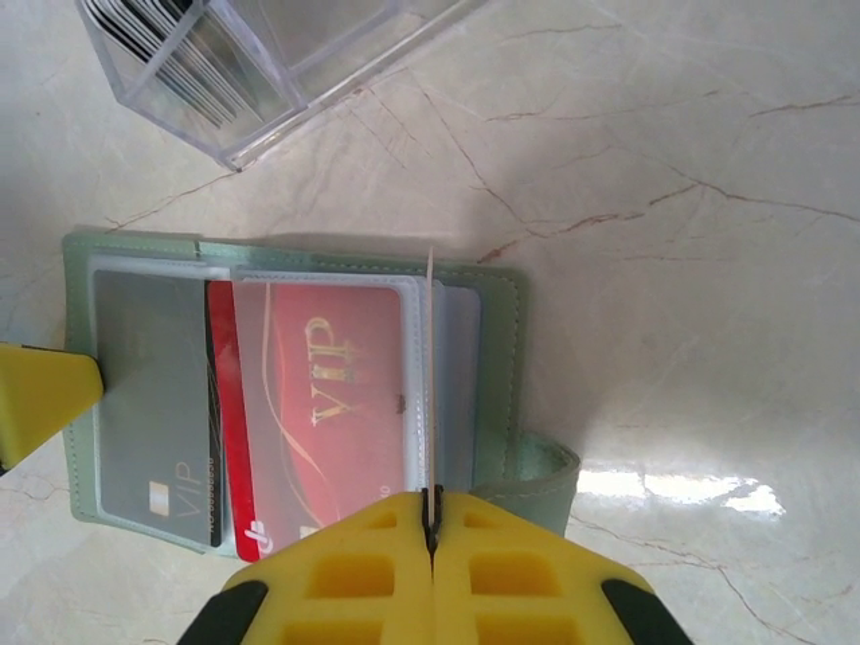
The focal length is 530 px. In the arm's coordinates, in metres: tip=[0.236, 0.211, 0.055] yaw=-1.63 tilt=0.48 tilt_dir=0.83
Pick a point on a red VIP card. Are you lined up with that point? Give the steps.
Red VIP card: at (320, 346)
Going straight down, the gripper lands at: (493, 440)
Gap right in the image ≈ -0.040 m
Gap up in the image ≈ 0.024 m
Image right, in the arm's axes = (cos(yaw), sin(yaw)) = (cos(-1.63), sin(-1.63)) = (-0.059, -0.998)
Image up, in the arm's axes = (-sin(yaw), cos(yaw)) = (0.998, -0.059)
Move = gap right × image right + gap up × image up = -0.040 × (-0.059, -0.998) + 0.024 × (0.998, -0.059) = (0.026, 0.039) m
Target = tip + move = (0.236, 0.211) + (0.026, 0.039) = (0.262, 0.250) m
Distance to move = √(0.026² + 0.039²) = 0.047 m
Lined up (within 0.02 m)? 0.047 ≥ 0.02, so no
